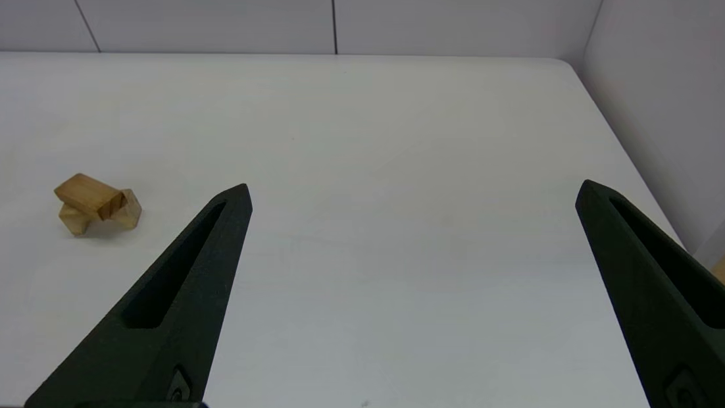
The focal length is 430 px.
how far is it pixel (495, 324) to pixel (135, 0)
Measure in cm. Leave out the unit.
67.4
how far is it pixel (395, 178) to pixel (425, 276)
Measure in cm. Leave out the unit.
13.7
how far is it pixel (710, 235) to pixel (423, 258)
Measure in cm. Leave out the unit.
27.0
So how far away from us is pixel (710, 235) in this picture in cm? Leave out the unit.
38.4
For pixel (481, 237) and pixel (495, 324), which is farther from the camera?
pixel (481, 237)
